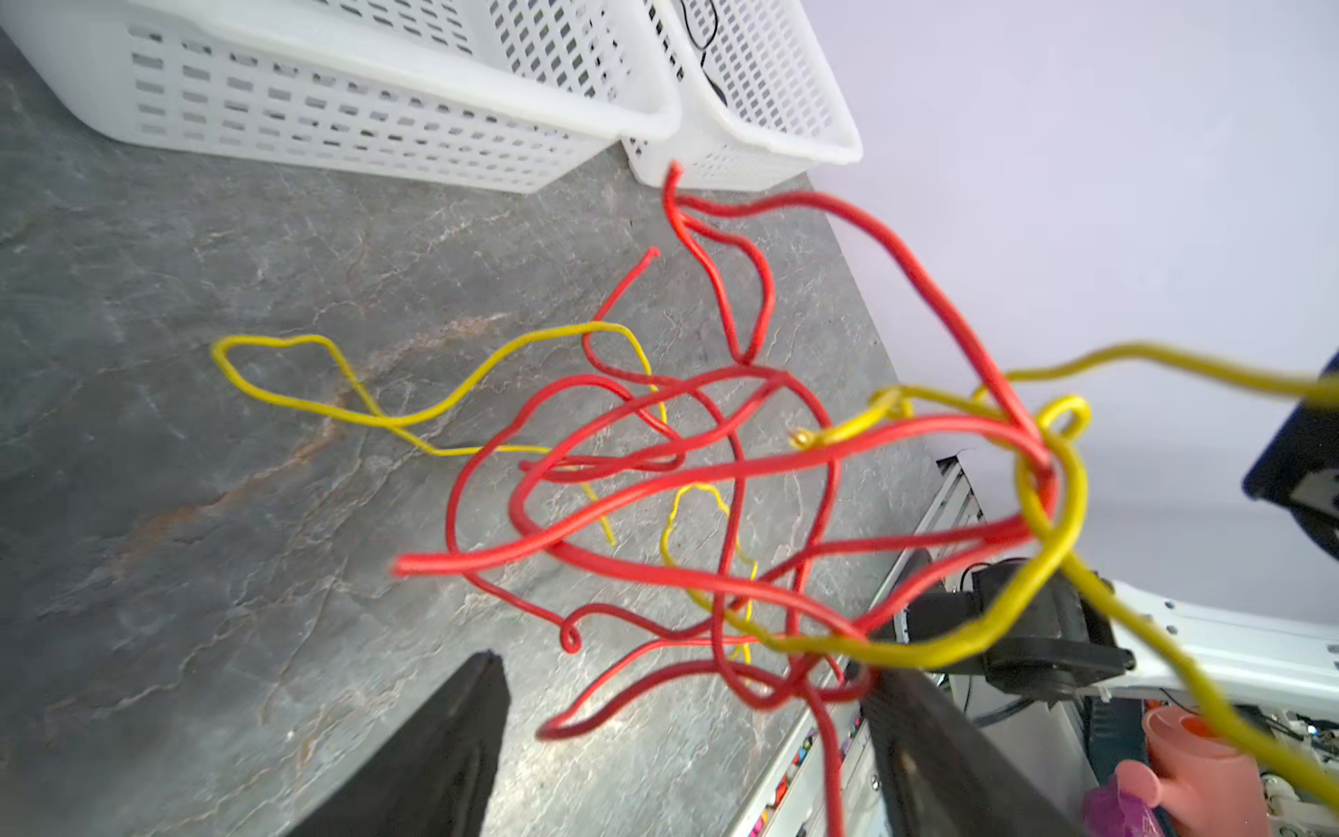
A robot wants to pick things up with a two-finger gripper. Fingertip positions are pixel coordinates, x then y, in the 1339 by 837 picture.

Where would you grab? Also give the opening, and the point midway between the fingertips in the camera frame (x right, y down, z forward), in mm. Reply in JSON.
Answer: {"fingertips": [[559, 466], [615, 622]], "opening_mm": 40, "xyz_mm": [-24, 32, 122]}

